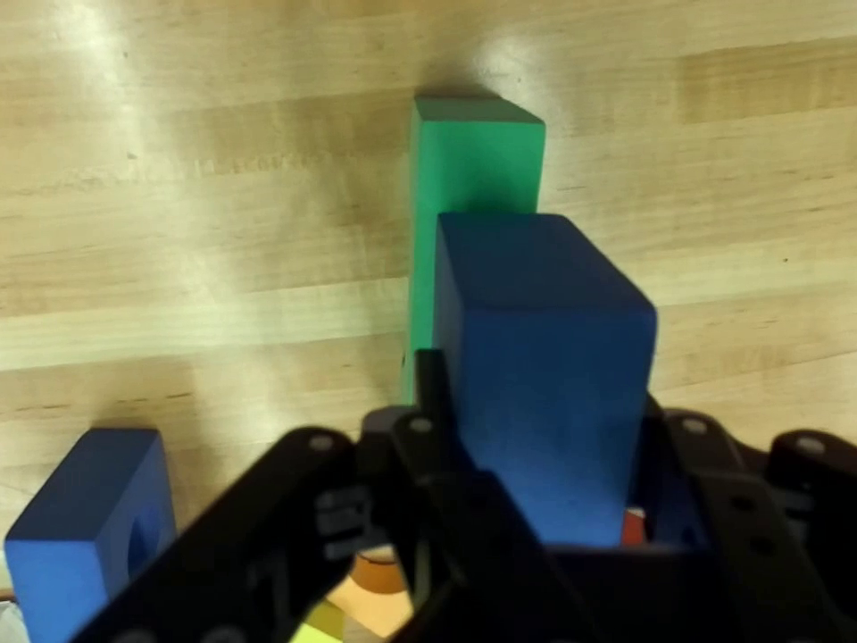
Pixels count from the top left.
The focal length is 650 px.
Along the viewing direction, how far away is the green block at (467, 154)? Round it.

0.19 m

